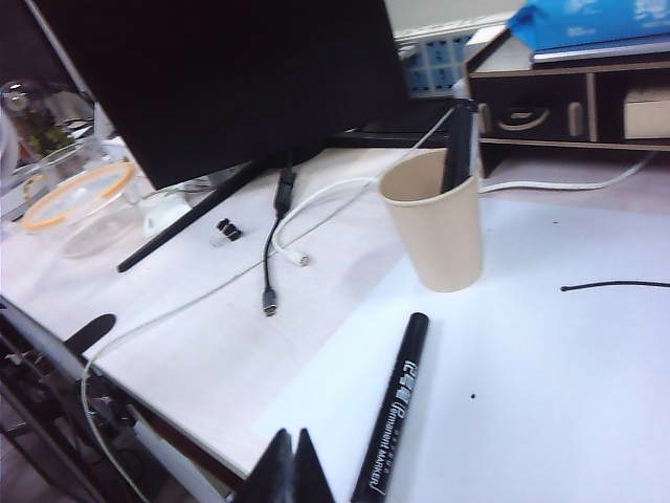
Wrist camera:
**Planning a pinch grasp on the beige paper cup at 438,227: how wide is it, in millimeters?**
~62 millimeters

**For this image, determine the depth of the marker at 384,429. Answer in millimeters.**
~280 millimeters

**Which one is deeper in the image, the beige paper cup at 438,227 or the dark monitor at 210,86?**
the dark monitor

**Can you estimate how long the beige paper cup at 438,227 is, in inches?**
~4.2 inches

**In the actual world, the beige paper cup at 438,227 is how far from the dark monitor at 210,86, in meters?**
~0.368 meters

